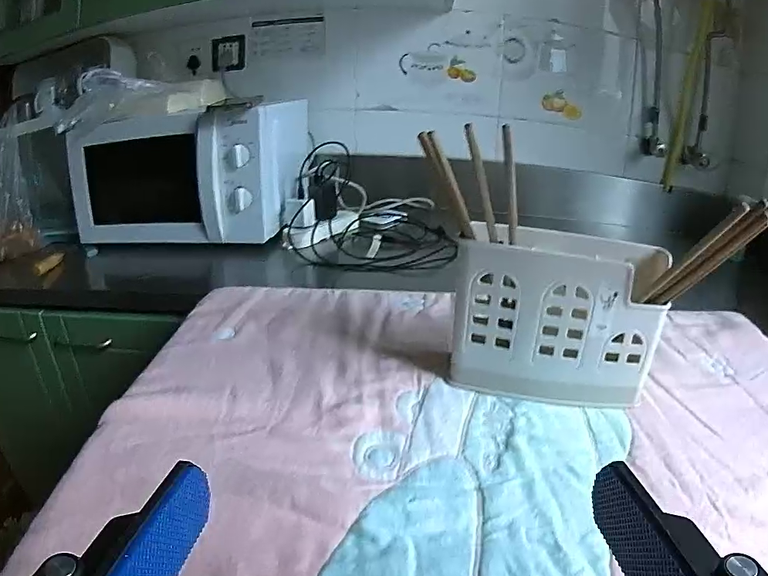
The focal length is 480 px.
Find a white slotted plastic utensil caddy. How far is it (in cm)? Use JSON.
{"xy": [549, 324], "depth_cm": 39.0}
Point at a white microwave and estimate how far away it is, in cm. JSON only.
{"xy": [214, 174], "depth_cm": 71.7}
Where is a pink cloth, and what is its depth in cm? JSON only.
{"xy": [265, 391], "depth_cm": 42.2}
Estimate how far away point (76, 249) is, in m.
0.82
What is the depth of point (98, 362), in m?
0.71
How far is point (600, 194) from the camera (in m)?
1.05
